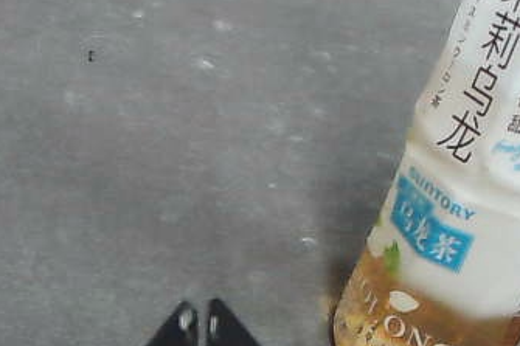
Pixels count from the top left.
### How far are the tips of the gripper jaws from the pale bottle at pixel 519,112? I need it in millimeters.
About 119 mm

